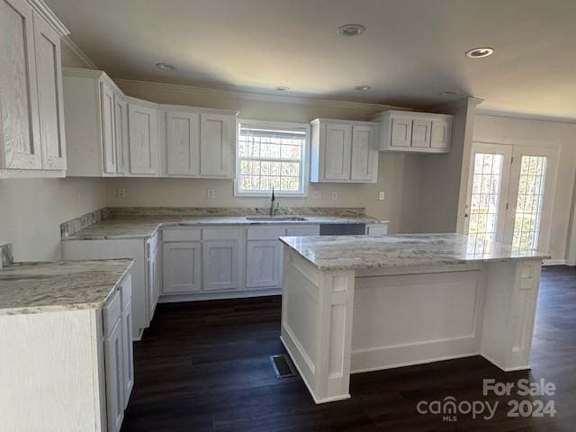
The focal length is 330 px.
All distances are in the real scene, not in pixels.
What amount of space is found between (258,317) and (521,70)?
11.2 feet

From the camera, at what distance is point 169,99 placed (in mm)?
3855

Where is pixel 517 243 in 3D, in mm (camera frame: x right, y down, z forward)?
(3900, 467, 5539)

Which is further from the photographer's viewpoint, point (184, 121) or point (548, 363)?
point (184, 121)

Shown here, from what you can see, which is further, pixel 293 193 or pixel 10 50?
pixel 293 193

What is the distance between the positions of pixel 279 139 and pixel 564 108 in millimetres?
3903

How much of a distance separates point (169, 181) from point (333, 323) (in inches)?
111

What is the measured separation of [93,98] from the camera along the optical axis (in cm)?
241

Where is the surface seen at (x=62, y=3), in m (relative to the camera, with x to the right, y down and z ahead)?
(-1.41, -1.33, 2.03)

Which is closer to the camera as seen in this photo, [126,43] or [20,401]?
[20,401]

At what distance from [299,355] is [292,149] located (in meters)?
2.78

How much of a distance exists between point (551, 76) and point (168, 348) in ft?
14.1

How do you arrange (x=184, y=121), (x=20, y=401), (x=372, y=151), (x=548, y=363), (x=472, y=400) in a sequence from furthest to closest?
(x=372, y=151), (x=184, y=121), (x=548, y=363), (x=472, y=400), (x=20, y=401)

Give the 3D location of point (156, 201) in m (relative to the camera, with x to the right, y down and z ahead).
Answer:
(-1.60, -0.18, 3.96)

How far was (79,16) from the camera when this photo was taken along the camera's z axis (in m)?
2.21

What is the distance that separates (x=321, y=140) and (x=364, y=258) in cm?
241

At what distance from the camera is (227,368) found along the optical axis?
7.83ft

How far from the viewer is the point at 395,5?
1.95 m

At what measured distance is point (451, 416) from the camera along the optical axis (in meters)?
1.98

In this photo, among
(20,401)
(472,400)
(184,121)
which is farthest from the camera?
(184,121)

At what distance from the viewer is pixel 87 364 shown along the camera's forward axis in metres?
1.31

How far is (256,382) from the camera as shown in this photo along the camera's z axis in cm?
224

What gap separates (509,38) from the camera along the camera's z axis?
7.64 feet
